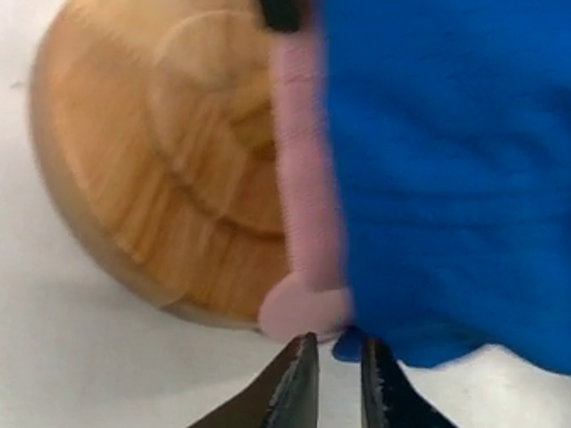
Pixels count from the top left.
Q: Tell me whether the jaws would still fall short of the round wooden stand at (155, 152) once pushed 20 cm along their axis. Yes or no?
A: No
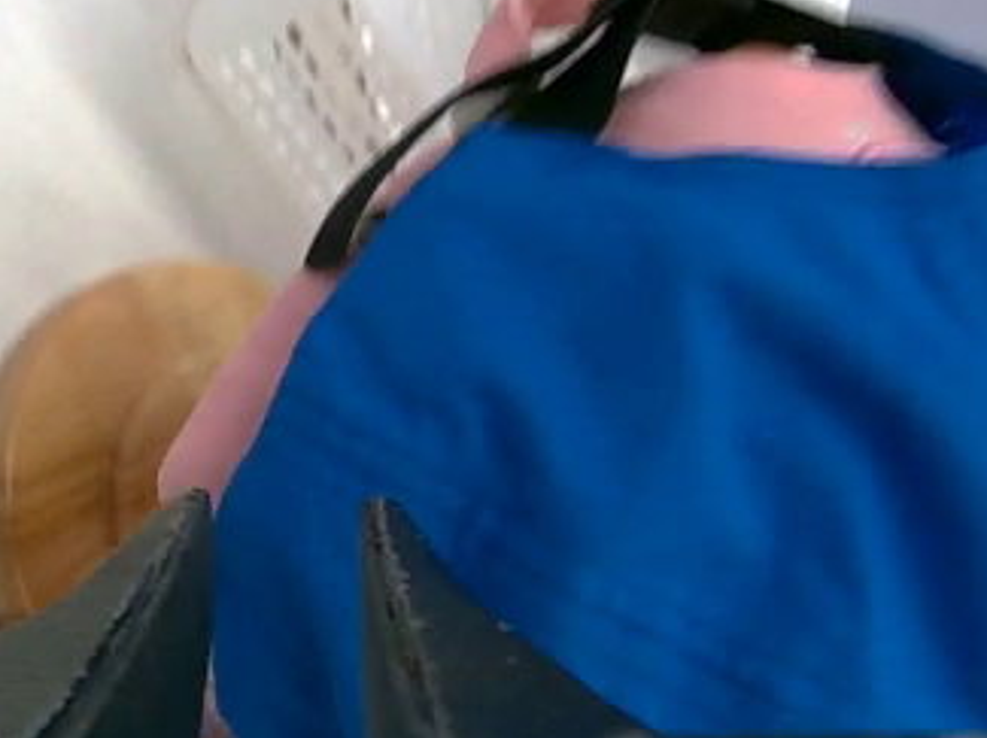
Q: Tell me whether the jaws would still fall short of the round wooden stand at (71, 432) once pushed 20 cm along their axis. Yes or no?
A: No
